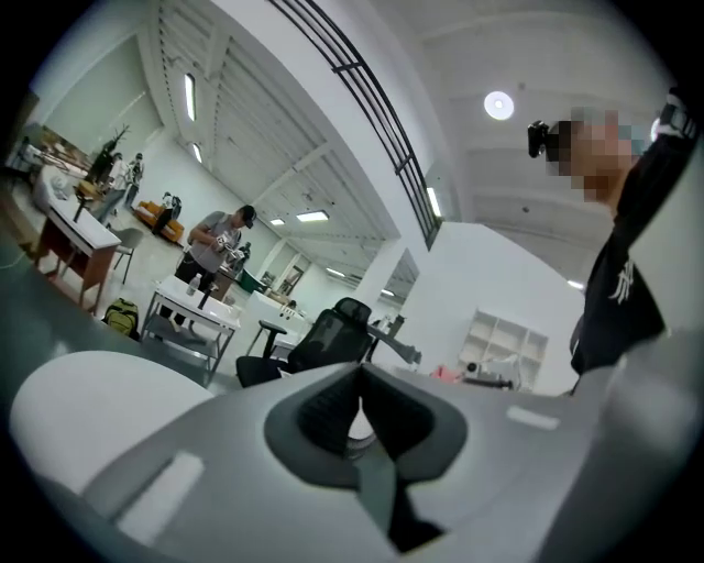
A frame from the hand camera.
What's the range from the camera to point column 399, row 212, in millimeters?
2230 millimeters
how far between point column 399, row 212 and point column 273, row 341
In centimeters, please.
219.8 centimeters
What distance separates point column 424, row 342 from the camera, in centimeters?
231.7 centimeters
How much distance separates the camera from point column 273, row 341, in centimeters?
115.3 centimeters
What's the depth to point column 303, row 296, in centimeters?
655.1 centimeters
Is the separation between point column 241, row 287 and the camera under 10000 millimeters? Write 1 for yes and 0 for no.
1
